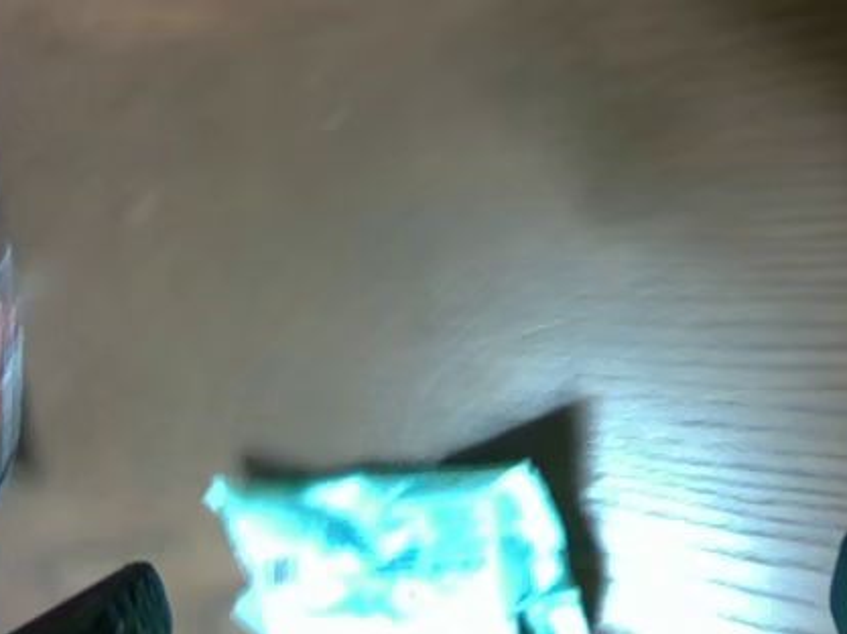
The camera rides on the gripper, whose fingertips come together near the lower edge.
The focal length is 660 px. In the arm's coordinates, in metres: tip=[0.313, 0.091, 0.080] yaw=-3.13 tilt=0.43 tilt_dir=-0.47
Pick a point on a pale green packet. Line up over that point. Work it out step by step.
Pale green packet: pixel (411, 600)
Spot straight below the gripper: (614, 418)
Gap right in the picture ≈ -0.055 m
Gap up in the picture ≈ -0.058 m
Picture right, in the arm's axes = (cos(yaw), sin(yaw)) = (cos(-3.13), sin(-3.13)) = (-1.000, -0.012)
Picture up, in the arm's axes = (-sin(yaw), cos(yaw)) = (0.012, -1.000)
Move = gap right × picture right + gap up × picture up = -0.055 × (-1.000, -0.012) + (-0.058) × (0.012, -1.000) = (0.054, 0.059) m
Target = tip + move = (0.313, 0.091) + (0.054, 0.059) = (0.367, 0.150) m
Distance to move = √(0.054² + 0.059²) = 0.080 m
Lined up to begin with (within 0.02 m)? 0.080 ≥ 0.02, so no
